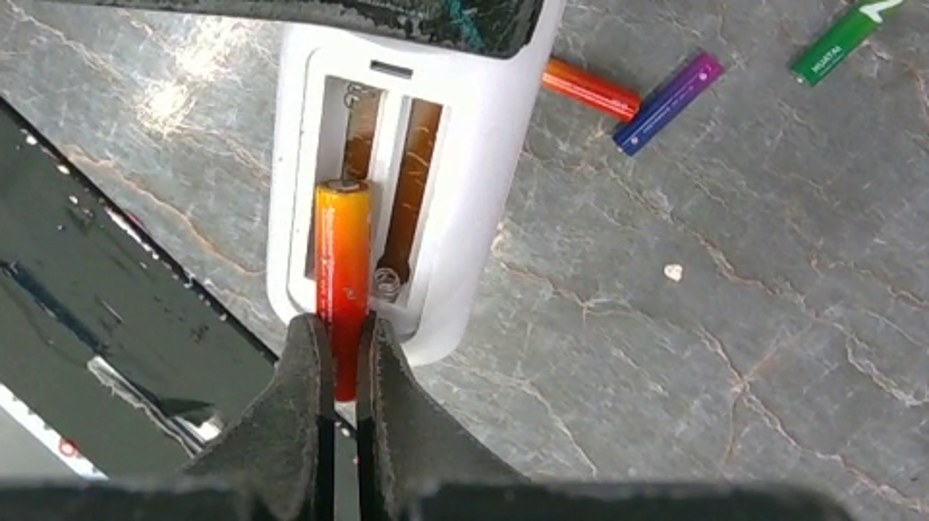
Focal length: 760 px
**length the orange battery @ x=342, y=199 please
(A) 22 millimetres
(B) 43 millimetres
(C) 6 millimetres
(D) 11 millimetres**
B

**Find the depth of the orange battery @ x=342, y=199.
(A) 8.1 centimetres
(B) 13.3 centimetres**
B

